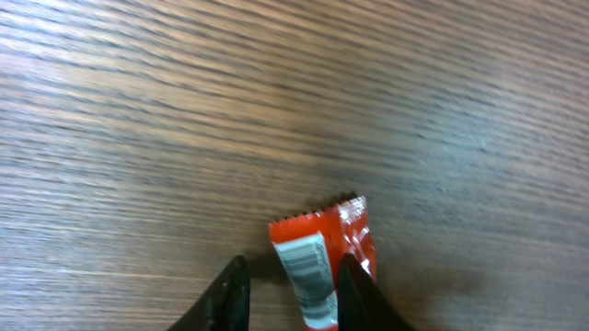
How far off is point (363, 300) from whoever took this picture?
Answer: 6.7 centimeters
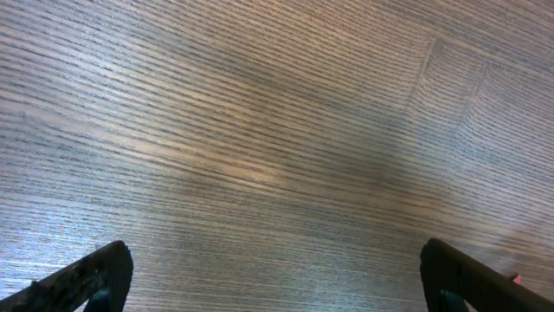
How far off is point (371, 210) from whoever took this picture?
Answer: 15.7 centimeters
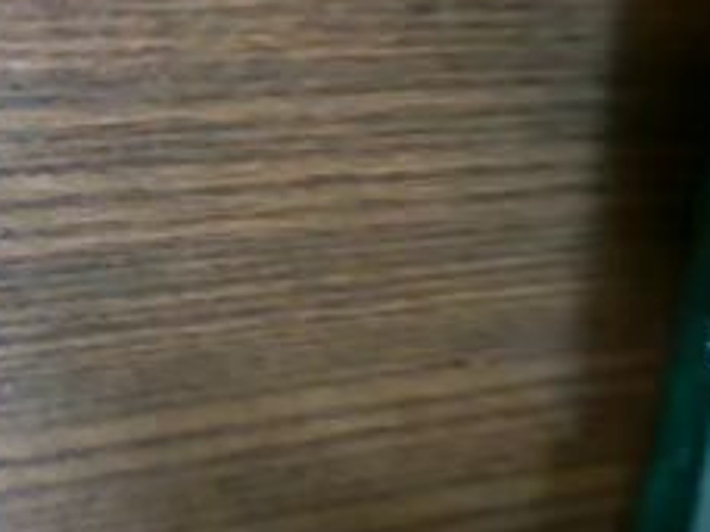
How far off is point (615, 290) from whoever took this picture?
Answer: 9.0 centimeters
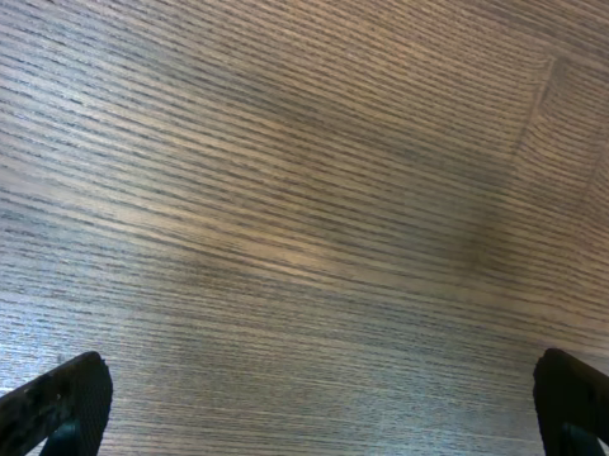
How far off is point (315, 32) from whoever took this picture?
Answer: 12.5 centimeters
